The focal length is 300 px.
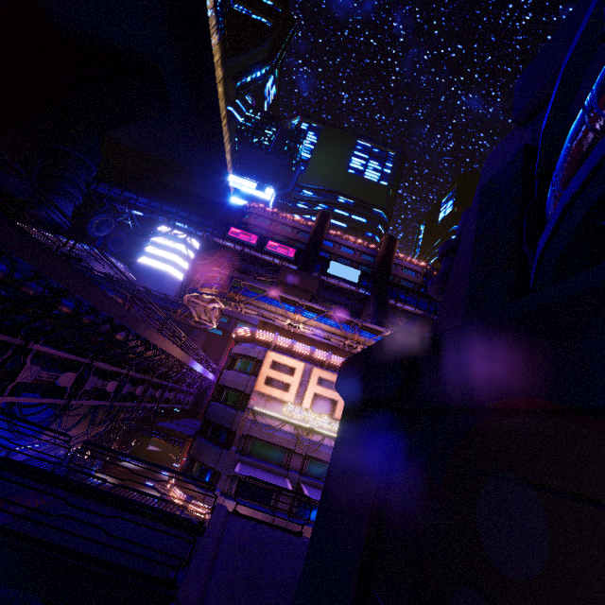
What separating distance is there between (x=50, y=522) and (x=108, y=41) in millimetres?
77074

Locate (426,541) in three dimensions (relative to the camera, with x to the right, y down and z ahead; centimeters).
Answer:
(133, 254, 322)

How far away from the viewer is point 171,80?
5881 cm

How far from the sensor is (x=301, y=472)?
24.6m

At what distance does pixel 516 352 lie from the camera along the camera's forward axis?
2.71 m

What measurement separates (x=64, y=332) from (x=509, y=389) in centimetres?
1749

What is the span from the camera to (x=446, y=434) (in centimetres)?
352

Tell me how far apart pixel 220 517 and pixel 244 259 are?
58.1m

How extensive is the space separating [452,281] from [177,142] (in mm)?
82169

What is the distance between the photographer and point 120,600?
6.25m

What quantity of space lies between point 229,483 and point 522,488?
25.8 metres

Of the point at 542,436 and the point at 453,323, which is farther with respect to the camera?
the point at 453,323

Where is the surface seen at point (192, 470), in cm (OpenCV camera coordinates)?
(-940, 1432, 2581)

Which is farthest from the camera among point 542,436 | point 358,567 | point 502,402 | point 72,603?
point 72,603

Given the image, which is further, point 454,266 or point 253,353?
point 253,353

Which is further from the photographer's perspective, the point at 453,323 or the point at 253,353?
the point at 253,353

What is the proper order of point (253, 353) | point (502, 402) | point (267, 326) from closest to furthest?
point (502, 402)
point (253, 353)
point (267, 326)

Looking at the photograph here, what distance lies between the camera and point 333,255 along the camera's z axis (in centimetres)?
6750

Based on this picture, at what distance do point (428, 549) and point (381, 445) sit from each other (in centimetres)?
162

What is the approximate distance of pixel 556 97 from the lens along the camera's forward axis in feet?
11.6

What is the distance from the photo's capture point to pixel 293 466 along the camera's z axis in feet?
80.7

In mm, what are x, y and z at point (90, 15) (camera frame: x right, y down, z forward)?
(-36503, -49348, 52031)

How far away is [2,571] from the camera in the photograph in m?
6.15
